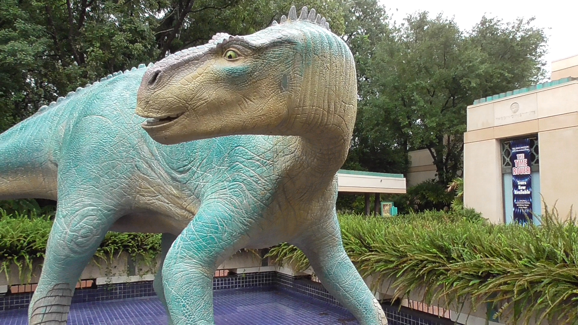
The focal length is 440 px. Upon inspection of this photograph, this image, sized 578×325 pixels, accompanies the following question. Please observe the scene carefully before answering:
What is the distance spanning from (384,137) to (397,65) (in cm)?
304

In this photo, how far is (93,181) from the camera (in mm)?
2064

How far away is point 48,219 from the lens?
6715 millimetres

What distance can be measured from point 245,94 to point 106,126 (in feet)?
3.85

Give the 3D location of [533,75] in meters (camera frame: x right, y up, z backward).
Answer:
(9.30, 3.29, -16.89)

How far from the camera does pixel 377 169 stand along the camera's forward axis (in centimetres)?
2178

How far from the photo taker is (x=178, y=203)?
6.51ft

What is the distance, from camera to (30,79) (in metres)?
9.88

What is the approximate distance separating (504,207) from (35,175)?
11158 millimetres

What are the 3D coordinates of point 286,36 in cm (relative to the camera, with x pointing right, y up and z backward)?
(-1, 36, -126)

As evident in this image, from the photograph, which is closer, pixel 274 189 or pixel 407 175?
pixel 274 189

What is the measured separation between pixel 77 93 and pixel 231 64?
71.9 inches

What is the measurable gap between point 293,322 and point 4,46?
6.85m

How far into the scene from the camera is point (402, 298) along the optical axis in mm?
3980

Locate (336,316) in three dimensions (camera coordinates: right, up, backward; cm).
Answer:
(49, -160, -463)

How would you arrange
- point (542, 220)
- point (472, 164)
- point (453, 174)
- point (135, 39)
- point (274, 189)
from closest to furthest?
point (274, 189), point (542, 220), point (135, 39), point (472, 164), point (453, 174)

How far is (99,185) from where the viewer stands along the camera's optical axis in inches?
81.0

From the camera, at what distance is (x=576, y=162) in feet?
31.4

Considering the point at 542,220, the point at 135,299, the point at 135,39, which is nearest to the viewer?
the point at 542,220

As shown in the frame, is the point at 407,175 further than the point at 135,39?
Yes

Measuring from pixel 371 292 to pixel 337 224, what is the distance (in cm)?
37

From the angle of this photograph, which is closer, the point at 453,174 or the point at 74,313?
the point at 74,313

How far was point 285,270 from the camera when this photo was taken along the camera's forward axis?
5.89m
